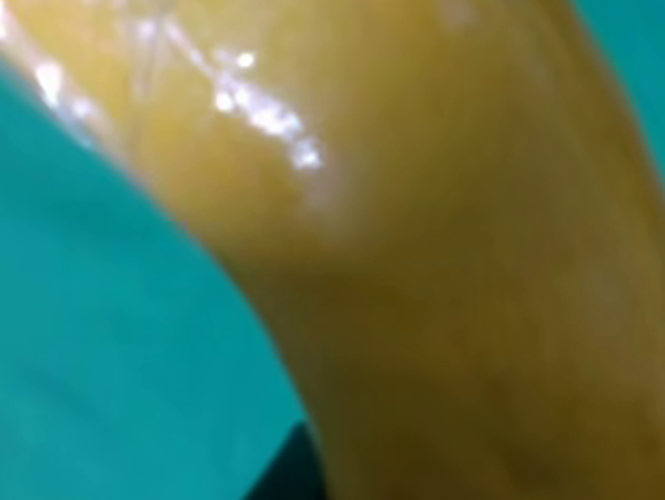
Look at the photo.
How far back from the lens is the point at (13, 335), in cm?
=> ~35.2 cm
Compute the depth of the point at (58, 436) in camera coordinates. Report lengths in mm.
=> ~356 mm
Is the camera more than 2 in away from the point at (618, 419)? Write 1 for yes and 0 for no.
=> 1
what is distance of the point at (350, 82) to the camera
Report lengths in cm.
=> ~8.1 cm
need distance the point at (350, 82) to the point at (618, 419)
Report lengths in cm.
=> ~2.9 cm
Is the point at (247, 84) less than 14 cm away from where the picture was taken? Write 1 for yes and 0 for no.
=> 1
